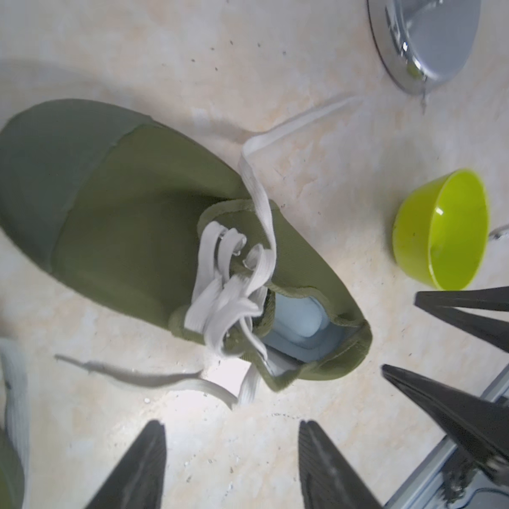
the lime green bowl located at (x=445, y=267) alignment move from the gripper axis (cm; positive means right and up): [+23.5, -4.9]
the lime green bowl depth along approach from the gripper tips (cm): 20.4
